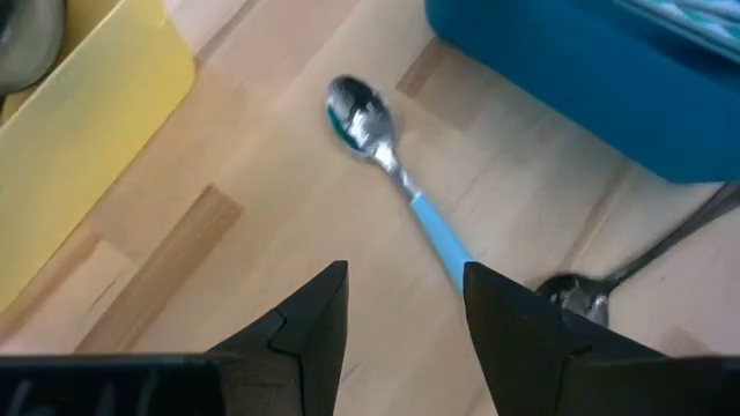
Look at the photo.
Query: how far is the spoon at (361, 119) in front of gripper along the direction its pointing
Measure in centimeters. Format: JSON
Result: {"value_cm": 9.0}
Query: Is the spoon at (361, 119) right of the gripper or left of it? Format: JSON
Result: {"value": "left"}
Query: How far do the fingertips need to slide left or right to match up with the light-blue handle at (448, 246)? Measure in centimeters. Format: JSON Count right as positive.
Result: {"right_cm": 2.4}
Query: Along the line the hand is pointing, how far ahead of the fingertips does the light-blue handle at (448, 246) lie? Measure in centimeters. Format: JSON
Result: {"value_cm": 6.1}
